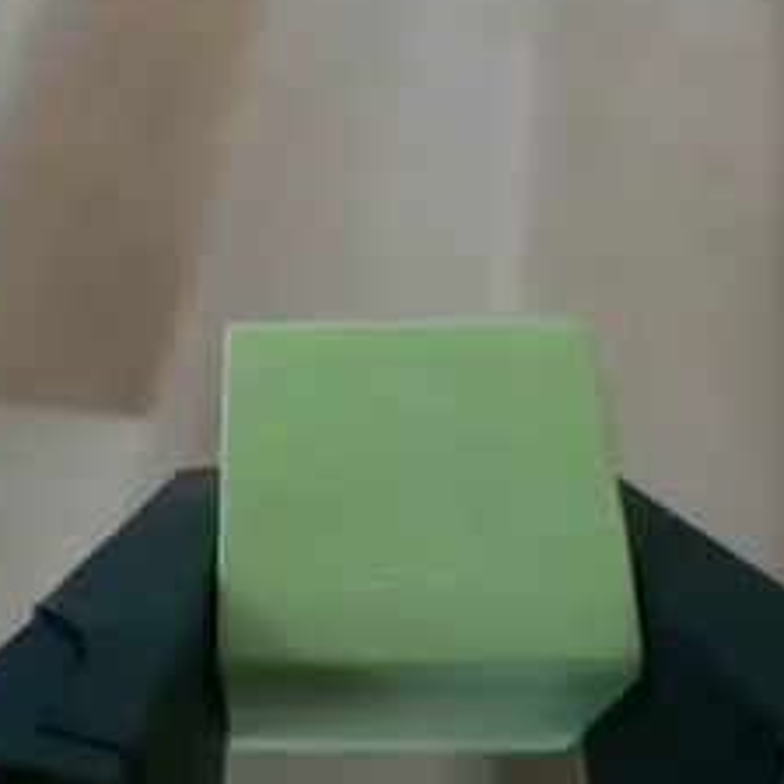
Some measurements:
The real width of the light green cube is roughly 3.1 cm.
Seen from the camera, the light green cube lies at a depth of 8.4 cm.
